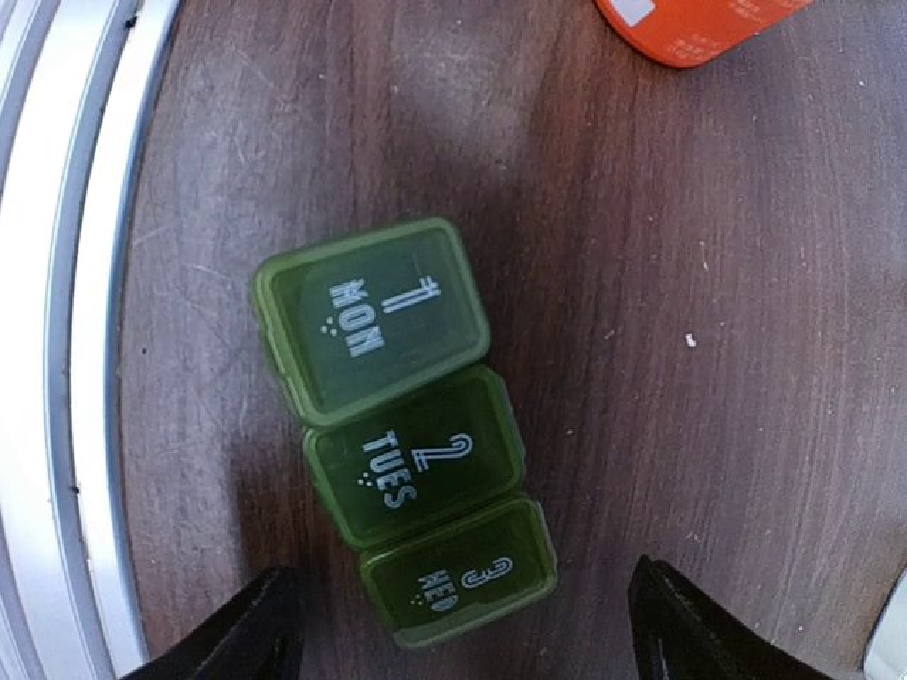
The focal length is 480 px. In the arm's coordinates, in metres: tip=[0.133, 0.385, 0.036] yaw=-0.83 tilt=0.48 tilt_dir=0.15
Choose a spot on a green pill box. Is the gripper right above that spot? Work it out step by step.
Green pill box: pixel (373, 315)
Going straight down, the gripper lands at: (467, 592)
Offset right in the picture ≈ -0.018 m
Offset up in the picture ≈ 0.059 m
Picture right, in the arm's axes = (cos(yaw), sin(yaw)) = (cos(-0.83), sin(-0.83)) = (0.675, -0.738)
Picture up, in the arm's axes = (-sin(yaw), cos(yaw)) = (0.738, 0.675)
Move = offset right × picture right + offset up × picture up = -0.018 × (0.675, -0.738) + 0.059 × (0.738, 0.675) = (0.031, 0.053) m
Target = tip + move = (0.133, 0.385) + (0.031, 0.053) = (0.164, 0.438) m
Distance to move = √(0.031² + 0.053²) = 0.061 m
Lined up (within 0.02 m)? 0.061 ≥ 0.02, so no
